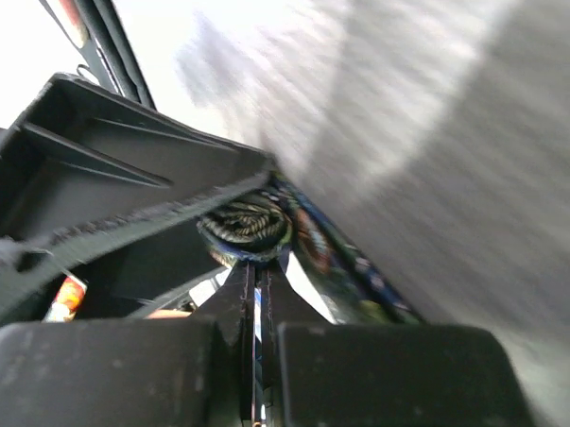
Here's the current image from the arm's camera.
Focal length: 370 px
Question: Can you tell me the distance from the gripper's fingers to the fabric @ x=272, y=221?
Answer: The gap is 25 millimeters.

